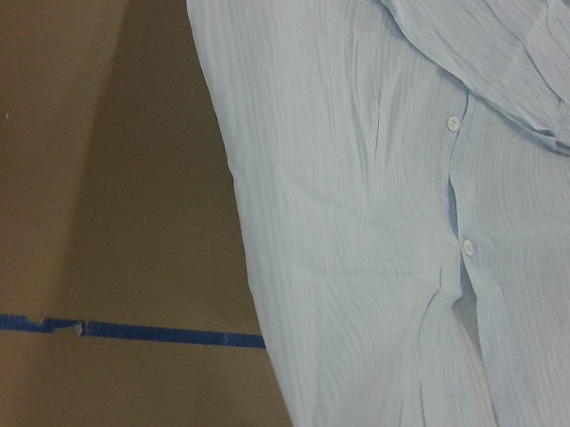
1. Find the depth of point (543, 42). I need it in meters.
The camera sees point (543, 42) at a depth of 0.424 metres.
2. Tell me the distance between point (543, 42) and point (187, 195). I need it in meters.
Going straight from point (543, 42) to point (187, 195) covers 0.344 metres.
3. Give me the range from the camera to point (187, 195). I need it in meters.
The depth of point (187, 195) is 0.327 metres.
